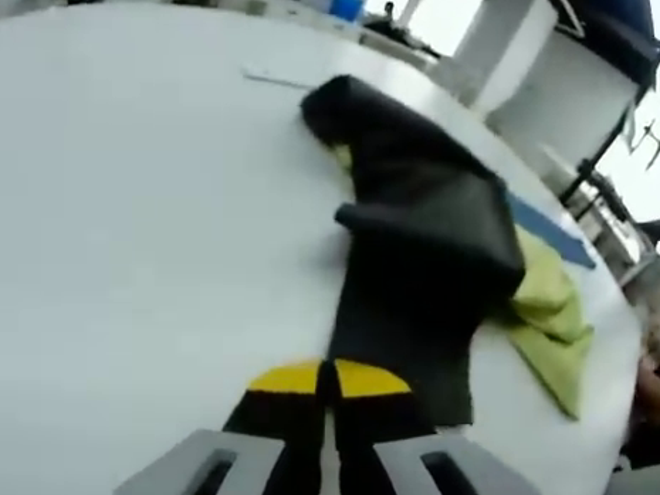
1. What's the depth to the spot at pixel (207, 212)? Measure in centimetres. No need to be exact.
around 16 cm
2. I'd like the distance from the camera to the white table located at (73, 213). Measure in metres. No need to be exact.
around 0.12 m
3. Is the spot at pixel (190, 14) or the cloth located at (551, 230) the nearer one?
the cloth located at (551, 230)
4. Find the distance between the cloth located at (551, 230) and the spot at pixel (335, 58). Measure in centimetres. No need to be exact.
around 55 cm
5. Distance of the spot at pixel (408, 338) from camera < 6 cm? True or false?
false
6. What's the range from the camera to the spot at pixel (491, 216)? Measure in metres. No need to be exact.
around 0.17 m
